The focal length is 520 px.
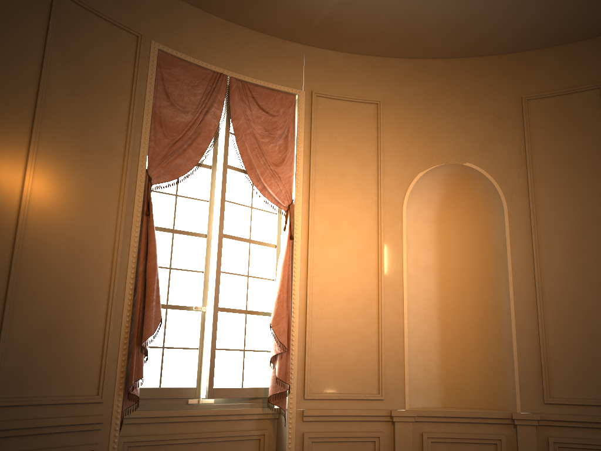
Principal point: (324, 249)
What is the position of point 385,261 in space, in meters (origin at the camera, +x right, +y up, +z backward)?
(0.55, -0.11, -4.73)

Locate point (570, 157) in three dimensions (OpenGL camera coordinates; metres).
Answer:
(2.22, 0.83, -4.70)

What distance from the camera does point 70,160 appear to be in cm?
356

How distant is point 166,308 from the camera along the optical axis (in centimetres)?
414

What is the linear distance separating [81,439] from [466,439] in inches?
117

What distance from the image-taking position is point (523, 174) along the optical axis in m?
4.80

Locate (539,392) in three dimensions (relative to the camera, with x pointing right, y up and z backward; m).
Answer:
(1.81, -1.20, -4.37)

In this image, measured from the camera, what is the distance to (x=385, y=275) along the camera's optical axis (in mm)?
4704

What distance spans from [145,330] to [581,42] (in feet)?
15.1

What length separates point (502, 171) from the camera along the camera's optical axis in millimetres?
4859

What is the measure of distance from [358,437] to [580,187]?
115 inches

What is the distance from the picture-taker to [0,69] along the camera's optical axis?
324 cm

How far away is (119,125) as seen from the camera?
3885 mm

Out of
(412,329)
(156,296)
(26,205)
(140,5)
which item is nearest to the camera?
(26,205)

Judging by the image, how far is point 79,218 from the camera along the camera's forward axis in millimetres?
3564

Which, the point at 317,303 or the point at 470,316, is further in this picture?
the point at 470,316

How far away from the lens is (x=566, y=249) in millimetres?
4548

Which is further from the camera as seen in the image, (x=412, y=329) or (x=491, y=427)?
(x=412, y=329)

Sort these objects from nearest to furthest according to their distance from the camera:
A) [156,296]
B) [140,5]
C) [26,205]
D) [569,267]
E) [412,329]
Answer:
1. [26,205]
2. [156,296]
3. [140,5]
4. [569,267]
5. [412,329]

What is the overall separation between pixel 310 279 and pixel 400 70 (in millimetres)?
2309

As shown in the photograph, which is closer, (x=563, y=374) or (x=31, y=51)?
(x=31, y=51)

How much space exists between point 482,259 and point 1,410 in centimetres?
405

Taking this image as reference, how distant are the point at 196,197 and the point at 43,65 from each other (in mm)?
1472
